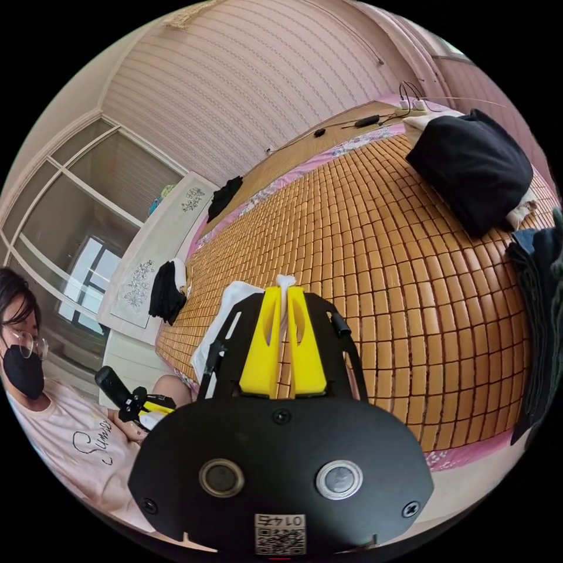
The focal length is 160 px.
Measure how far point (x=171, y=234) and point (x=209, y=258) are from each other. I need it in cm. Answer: 92.2 cm.
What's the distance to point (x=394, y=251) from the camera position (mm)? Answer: 267 mm.
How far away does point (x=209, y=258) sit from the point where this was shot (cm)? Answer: 94.0 cm.
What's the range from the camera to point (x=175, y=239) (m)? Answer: 1.437 m.
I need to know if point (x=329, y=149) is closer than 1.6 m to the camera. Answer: Yes.
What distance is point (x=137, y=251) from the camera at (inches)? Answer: 45.5 in.
